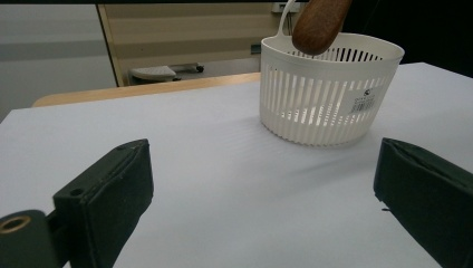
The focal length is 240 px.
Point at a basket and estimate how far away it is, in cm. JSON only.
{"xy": [322, 91], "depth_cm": 23.8}
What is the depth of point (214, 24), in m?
1.37
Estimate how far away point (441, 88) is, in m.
0.44
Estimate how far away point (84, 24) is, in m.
1.12
